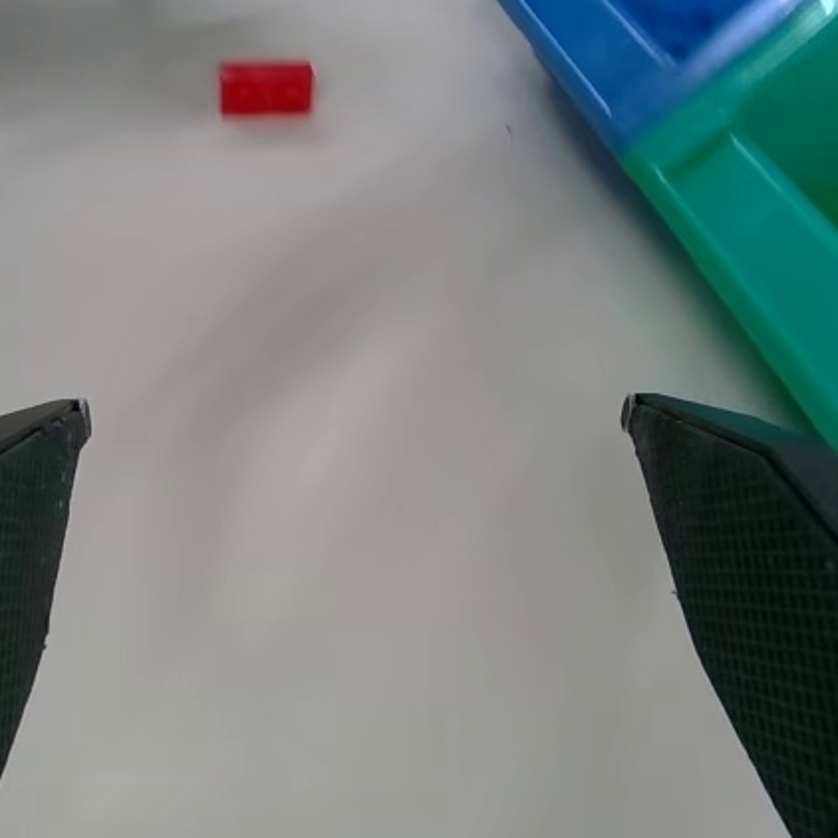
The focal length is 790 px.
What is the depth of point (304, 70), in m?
0.256
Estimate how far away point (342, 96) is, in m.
0.285
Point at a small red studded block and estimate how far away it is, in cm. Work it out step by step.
Location: (253, 88)
Endpoints: (221, 88), (314, 88)
Span in the image = 314 − 221 = 93 px
True span ≈ 3.1 cm
Depth = focal length × true span / span in the image = 790 × 3.1 / 93 = 26.3 cm
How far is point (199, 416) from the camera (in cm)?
19.3
